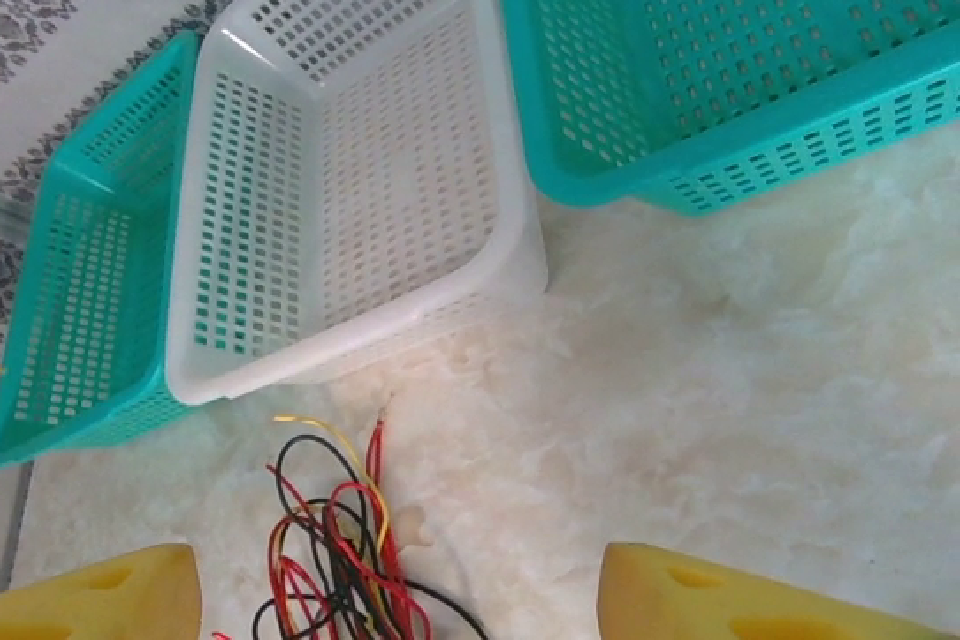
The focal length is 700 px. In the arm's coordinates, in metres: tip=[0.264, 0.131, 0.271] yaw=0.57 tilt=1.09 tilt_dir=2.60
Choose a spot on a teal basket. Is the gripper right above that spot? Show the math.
Teal basket: pixel (722, 41)
Where the gripper would land: (820, 629)
Gap right in the image ≈ 0.028 m (measured parallel to the ground, though from here the point appears left of the landing spot)
Gap up in the image ≈ 0.297 m
Image right, in the arm's axes = (cos(yaw), sin(yaw)) = (cos(0.57), sin(0.57)) = (0.842, 0.540)
Image up, in the arm's axes = (-sin(yaw), cos(yaw)) = (-0.540, 0.842)
Move = gap right × image right + gap up × image up = 0.028 × (0.842, 0.540) + 0.297 × (-0.540, 0.842) = (-0.137, 0.265) m
New position = tip + move = (0.264, 0.131) + (-0.137, 0.265) = (0.127, 0.396) m
Length of the move = √((-0.137)² + 0.265²) = 0.298 m
Lined up (within 0.02 m)? 0.298 ≥ 0.02, so no
